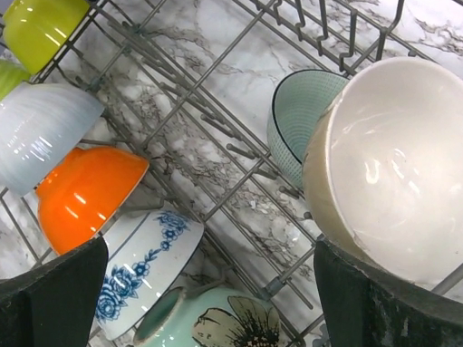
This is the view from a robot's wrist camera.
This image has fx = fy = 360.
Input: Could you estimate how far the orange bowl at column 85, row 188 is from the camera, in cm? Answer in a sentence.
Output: Relative to the camera, the orange bowl at column 85, row 188 sits at a depth of 28.2 centimeters.
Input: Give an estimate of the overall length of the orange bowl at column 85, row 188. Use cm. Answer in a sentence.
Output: The longest side of the orange bowl at column 85, row 188 is approximately 9.5 centimeters.
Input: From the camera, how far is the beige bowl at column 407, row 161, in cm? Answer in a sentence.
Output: From where the picture was taken, the beige bowl at column 407, row 161 is about 20.3 centimeters away.
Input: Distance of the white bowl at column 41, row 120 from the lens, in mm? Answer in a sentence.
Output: From where the picture was taken, the white bowl at column 41, row 120 is about 296 millimeters away.
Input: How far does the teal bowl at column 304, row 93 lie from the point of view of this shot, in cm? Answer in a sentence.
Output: The range from the camera to the teal bowl at column 304, row 93 is 28.7 centimeters.
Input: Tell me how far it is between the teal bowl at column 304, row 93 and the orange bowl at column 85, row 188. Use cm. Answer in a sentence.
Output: As the crow flies, the teal bowl at column 304, row 93 to the orange bowl at column 85, row 188 is 19.2 centimeters.
